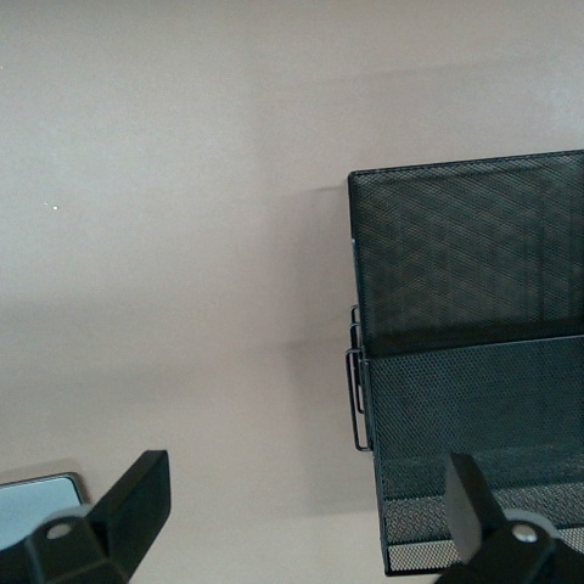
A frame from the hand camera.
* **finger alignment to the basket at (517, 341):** Right by 13.8 centimeters, up by 0.5 centimeters
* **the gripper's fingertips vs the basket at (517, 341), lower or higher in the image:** Lower
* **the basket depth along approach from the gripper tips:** 17.6 centimeters
